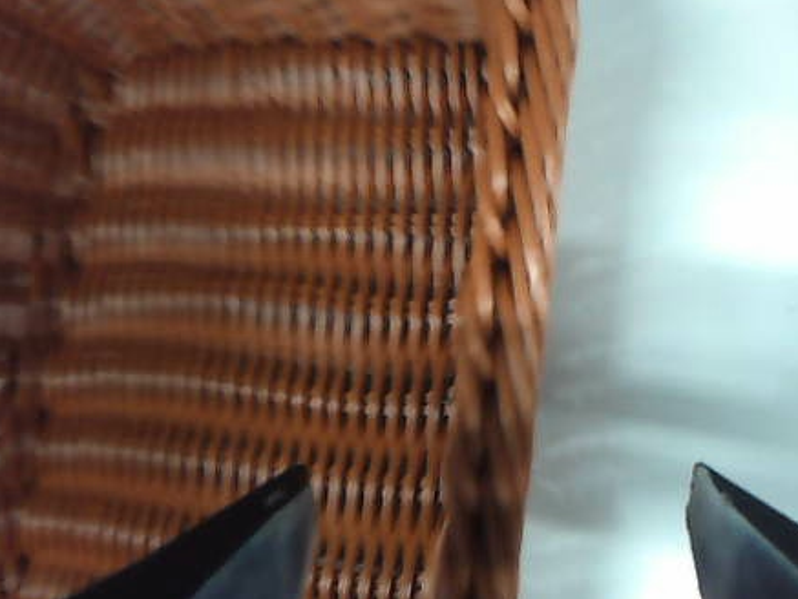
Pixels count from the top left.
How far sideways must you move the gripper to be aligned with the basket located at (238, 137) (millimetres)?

74 left

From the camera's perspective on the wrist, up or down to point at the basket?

up

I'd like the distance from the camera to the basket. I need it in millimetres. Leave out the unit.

229

